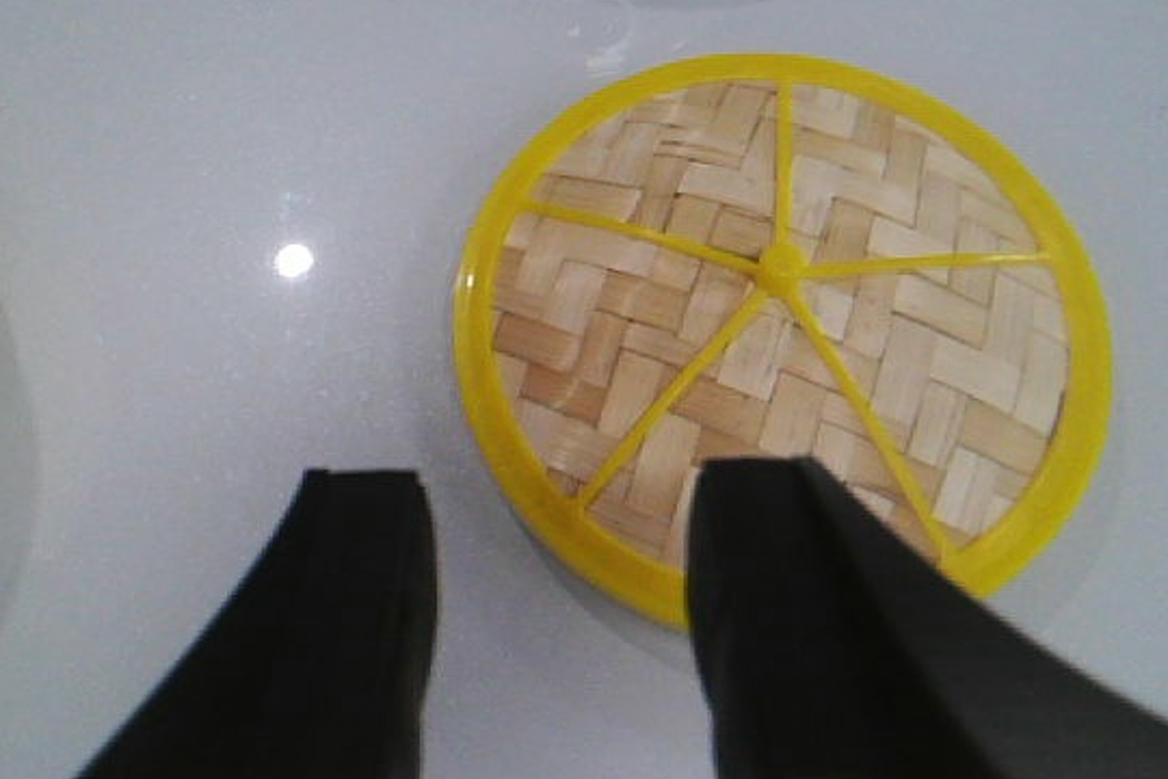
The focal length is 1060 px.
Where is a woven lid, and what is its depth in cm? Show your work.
Pixel: (753, 256)
Opposite edges: (460, 365), (1099, 297)
Apparent size = √((1099 - 460)² + (365 - 297)²) = 643 px
True size ≈ 21.8 cm
Distance = focal length · true size / apparent size = 1060 · 21.8 / 643 = 35.9 cm
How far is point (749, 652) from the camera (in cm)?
8.4
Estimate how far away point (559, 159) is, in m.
0.40
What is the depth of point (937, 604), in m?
0.08
